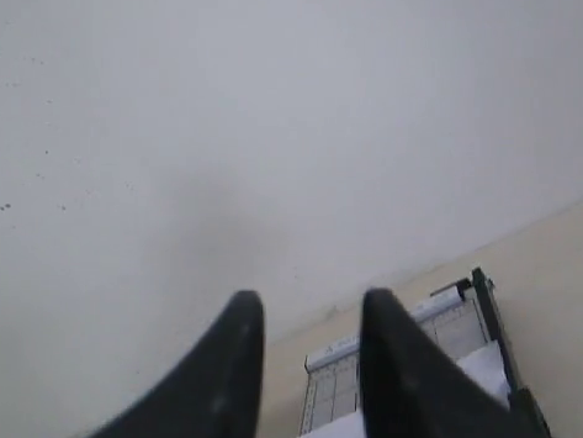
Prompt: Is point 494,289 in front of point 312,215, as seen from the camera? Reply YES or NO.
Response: YES

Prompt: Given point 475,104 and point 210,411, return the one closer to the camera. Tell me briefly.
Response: point 210,411

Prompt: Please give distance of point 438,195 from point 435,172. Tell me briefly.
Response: Straight line: 1.1 inches.

